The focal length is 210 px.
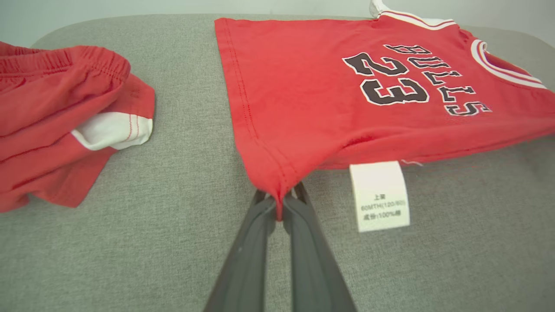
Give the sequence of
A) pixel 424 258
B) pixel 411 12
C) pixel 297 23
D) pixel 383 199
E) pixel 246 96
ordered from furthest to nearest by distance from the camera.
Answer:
pixel 411 12
pixel 297 23
pixel 246 96
pixel 424 258
pixel 383 199

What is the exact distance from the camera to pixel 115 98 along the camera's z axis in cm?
14.8

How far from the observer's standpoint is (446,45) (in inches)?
12.13

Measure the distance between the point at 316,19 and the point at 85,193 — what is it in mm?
350

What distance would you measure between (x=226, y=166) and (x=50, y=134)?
0.117 meters

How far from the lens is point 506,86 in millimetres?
259

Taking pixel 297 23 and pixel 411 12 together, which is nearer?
pixel 297 23

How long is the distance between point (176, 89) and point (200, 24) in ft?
0.450

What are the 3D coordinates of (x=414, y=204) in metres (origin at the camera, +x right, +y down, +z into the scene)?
(0.113, 0.045, 0.170)

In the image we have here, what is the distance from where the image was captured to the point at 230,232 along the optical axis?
0.486 ft

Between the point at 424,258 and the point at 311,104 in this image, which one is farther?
the point at 311,104

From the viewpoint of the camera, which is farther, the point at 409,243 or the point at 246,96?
the point at 246,96

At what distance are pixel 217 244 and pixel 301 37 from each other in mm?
261

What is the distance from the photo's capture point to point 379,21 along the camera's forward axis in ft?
1.075

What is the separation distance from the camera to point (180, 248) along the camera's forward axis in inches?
5.54

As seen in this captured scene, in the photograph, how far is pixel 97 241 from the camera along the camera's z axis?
138 millimetres

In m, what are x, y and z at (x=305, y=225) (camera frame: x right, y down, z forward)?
(0.010, 0.024, 0.067)

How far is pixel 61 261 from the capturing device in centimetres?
13.0

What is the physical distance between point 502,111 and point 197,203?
339mm

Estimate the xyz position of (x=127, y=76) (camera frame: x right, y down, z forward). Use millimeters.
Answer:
(-110, -54, 153)

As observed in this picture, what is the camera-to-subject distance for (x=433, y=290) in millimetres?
150

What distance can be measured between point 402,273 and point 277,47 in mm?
258

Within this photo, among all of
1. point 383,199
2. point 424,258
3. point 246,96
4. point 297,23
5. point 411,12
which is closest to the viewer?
point 383,199
